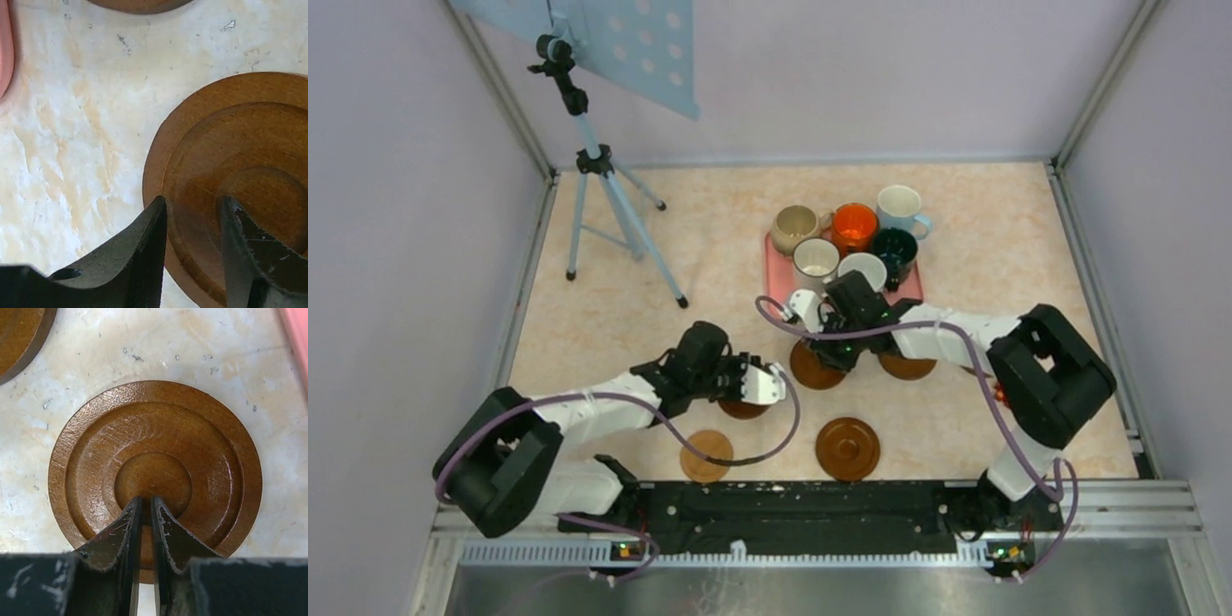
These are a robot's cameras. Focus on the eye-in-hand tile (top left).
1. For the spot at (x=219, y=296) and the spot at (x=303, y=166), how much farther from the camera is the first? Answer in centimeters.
2.9 centimeters
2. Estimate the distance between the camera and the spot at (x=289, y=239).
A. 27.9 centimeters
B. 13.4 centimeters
B. 13.4 centimeters
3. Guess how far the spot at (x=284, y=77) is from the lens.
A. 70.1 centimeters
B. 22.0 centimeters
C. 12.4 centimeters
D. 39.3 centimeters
C. 12.4 centimeters
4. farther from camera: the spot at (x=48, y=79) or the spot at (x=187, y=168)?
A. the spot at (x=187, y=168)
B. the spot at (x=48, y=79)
B. the spot at (x=48, y=79)
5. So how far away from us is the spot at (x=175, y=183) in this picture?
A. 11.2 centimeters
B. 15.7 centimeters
B. 15.7 centimeters
